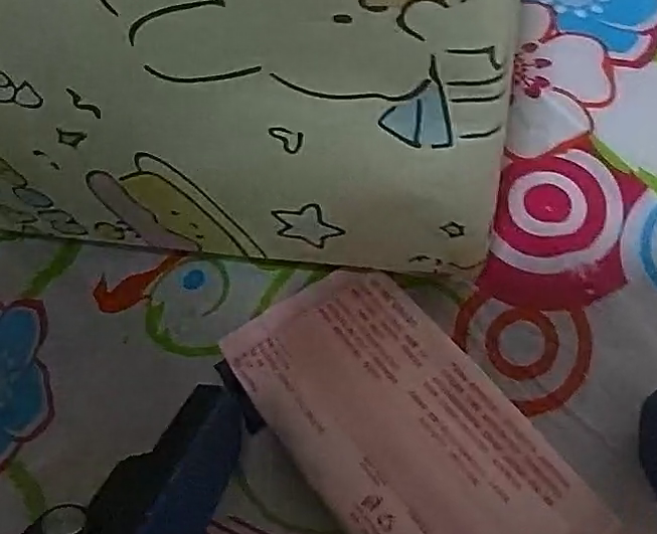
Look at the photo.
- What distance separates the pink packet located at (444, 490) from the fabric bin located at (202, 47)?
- They're about 82 millimetres apart.
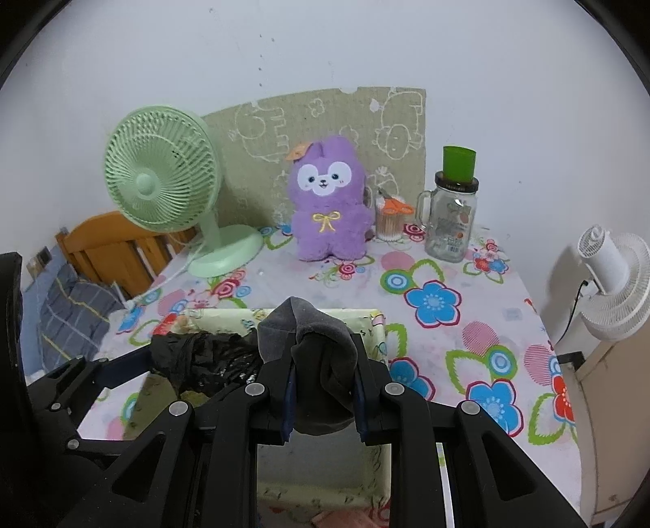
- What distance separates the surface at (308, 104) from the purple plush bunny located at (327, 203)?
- They're about 206 millimetres apart.
